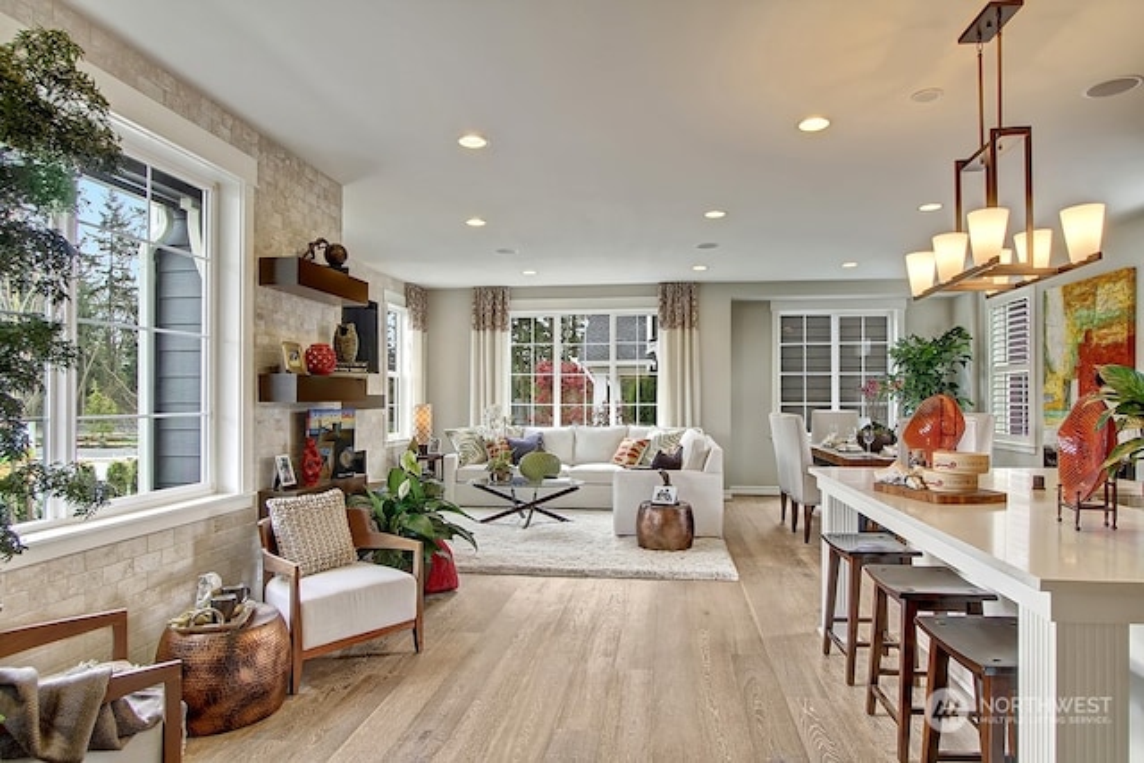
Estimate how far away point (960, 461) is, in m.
2.32
